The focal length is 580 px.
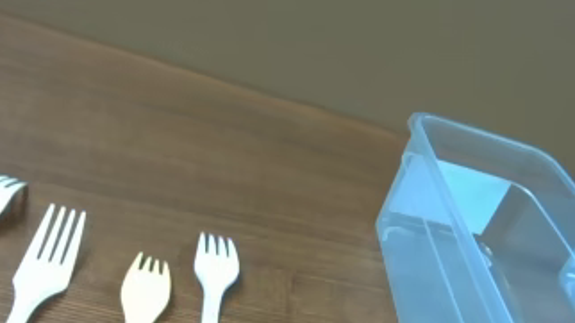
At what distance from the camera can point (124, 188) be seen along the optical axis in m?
0.409

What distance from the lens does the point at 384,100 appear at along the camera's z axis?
636 mm

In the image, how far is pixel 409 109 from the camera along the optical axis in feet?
2.109

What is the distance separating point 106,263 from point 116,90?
0.225 meters

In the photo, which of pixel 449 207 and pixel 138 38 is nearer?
pixel 449 207

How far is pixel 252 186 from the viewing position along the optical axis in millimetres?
461

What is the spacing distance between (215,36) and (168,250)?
29.6cm

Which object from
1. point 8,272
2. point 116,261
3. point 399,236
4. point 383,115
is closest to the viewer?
point 8,272

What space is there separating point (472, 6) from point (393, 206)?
261 mm

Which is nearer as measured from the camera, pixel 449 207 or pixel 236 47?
pixel 449 207

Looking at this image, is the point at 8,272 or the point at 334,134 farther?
the point at 334,134

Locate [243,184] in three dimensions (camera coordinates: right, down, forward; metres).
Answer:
(-0.033, 0.019, 0.459)

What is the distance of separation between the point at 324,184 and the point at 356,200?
0.031 metres

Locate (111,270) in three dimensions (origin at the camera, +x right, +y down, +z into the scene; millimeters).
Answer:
(-101, 63, 339)

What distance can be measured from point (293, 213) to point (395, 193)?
0.080 meters

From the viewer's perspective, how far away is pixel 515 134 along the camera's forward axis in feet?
2.160

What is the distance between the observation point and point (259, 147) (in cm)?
51.8

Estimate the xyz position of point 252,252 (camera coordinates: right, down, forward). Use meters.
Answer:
(-0.023, 0.062, 0.393)

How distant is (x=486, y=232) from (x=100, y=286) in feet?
1.052

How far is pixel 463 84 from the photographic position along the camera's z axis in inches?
24.63

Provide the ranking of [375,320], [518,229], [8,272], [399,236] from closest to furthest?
[8,272], [375,320], [399,236], [518,229]

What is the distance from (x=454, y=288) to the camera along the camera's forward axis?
30.8 cm

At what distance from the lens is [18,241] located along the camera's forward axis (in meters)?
0.337
